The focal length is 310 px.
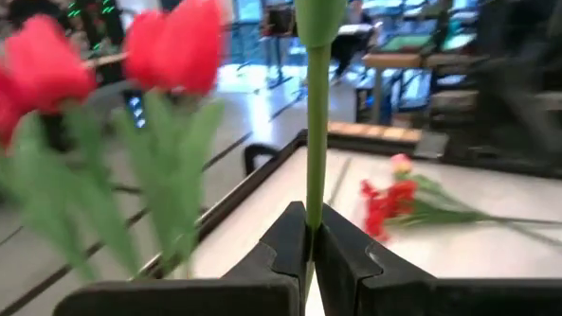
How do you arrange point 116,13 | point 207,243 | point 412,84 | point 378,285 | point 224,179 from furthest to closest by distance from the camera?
point 116,13, point 412,84, point 224,179, point 207,243, point 378,285

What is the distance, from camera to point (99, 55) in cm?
283.9

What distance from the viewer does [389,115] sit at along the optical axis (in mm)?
2335

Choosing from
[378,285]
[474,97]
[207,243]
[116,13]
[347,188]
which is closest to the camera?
[378,285]

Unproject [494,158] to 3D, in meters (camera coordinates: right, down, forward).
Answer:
(0.426, 0.001, 0.608)

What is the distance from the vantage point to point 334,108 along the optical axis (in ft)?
10.97

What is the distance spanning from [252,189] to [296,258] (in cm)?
54.4

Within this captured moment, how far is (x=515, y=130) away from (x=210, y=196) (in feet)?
6.42

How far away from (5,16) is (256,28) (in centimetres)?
283.9

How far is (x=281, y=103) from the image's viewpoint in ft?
12.17

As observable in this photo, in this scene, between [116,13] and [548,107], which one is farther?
[116,13]

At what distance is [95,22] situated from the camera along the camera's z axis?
3095 millimetres

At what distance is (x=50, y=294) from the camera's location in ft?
4.58

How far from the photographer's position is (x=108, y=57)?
108.95 inches

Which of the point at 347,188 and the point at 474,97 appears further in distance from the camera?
the point at 347,188

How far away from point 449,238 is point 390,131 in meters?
0.41

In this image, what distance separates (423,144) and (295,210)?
2.215 ft

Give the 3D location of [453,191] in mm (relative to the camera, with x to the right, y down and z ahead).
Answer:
(312, 61, 551)

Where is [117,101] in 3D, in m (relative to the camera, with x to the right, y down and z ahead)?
(-1.592, -0.547, 2.973)

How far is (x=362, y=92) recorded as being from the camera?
2.54 meters

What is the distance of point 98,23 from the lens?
10.200 feet

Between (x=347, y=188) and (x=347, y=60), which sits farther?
(x=347, y=60)

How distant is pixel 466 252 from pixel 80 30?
3.75m
